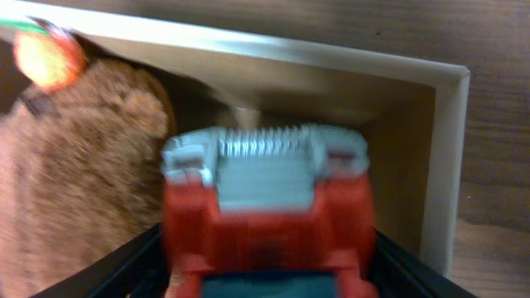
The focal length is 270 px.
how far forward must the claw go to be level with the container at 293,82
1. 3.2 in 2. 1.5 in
2.

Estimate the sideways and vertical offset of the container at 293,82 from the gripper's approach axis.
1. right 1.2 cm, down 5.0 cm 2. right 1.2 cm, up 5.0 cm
2.

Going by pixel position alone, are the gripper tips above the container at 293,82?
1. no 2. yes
1.

